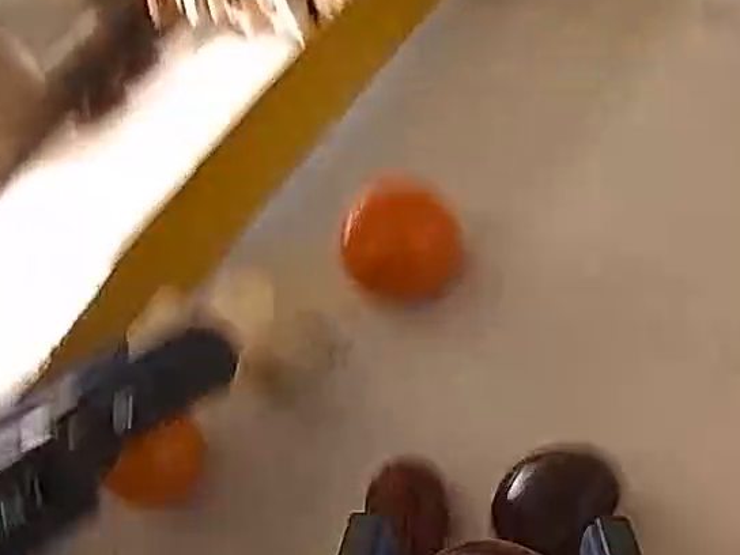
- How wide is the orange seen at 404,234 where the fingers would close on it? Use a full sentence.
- In reality, the orange seen at 404,234 is 35 millimetres wide.
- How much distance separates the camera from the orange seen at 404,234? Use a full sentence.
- In this image, the depth of the orange seen at 404,234 is roughly 229 millimetres.
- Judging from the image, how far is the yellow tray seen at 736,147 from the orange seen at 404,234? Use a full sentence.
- The vector from the yellow tray seen at 736,147 to the orange seen at 404,234 has a length of 97 millimetres.
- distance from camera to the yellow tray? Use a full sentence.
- The depth of the yellow tray is 227 millimetres.
